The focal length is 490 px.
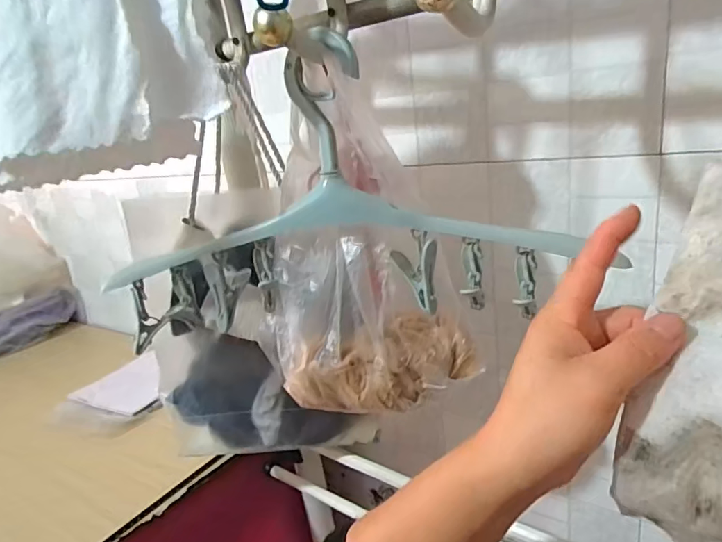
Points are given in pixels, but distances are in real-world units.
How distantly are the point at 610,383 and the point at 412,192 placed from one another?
1.101 feet

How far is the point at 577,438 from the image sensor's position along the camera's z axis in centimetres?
22.3

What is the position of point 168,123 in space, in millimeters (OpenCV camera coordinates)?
(-123, -95, 322)

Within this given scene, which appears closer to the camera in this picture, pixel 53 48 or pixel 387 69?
pixel 53 48

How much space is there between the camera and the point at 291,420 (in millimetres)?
486

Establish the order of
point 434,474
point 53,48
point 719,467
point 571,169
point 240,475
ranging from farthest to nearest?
1. point 240,475
2. point 571,169
3. point 53,48
4. point 434,474
5. point 719,467

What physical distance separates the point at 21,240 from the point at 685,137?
1.079 m

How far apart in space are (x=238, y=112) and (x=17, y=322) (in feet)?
2.251

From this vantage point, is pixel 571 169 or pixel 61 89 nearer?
pixel 61 89

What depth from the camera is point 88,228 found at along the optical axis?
940 millimetres

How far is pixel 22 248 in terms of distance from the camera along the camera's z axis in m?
0.963

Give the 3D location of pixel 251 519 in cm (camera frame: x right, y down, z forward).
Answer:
(-12.8, 29.3, 58.7)

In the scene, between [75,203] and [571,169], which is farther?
[75,203]

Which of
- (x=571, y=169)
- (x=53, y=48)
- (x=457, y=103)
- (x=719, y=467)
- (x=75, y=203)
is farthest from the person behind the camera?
(x=75, y=203)

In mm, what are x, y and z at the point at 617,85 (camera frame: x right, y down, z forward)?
(210, -152, 386)

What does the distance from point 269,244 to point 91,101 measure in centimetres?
14.9

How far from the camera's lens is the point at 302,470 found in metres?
0.648

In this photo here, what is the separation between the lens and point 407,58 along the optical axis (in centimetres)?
48.5

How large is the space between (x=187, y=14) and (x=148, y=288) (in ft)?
0.717

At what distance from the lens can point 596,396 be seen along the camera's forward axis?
8.63 inches

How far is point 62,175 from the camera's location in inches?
13.68

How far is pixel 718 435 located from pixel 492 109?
330 millimetres

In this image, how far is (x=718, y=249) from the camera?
0.233 meters
